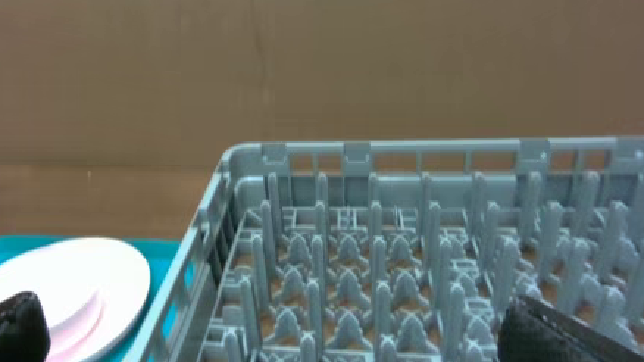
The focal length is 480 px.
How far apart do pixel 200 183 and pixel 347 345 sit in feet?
1.139

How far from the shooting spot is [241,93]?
0.642 m

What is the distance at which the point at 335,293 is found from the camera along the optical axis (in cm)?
45.8

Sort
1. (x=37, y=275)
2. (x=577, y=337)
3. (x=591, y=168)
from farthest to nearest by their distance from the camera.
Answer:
(x=591, y=168)
(x=37, y=275)
(x=577, y=337)

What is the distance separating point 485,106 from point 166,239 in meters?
0.425

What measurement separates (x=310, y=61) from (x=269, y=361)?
371mm

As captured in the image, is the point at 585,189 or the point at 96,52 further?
the point at 96,52

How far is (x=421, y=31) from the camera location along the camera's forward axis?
0.575 m

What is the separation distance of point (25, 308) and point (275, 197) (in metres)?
0.432

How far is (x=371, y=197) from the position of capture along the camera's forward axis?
1.671 feet

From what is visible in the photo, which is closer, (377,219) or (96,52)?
(377,219)

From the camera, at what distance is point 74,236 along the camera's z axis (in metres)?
0.579

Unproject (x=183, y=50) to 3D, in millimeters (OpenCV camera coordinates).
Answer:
(-188, -176, 620)

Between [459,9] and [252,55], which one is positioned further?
[252,55]

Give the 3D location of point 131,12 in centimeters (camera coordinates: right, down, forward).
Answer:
(-25.4, -22.5, 60.0)

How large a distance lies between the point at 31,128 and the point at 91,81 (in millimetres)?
153

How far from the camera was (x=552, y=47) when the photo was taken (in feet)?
1.869

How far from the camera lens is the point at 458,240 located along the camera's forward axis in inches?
19.65

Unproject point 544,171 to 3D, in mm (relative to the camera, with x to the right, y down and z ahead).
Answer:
(236, -11, 538)

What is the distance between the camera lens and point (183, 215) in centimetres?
60.9

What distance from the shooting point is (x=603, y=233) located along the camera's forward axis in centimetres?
46.1

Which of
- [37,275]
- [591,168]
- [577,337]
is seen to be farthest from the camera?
[591,168]

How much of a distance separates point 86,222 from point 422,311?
0.432 metres
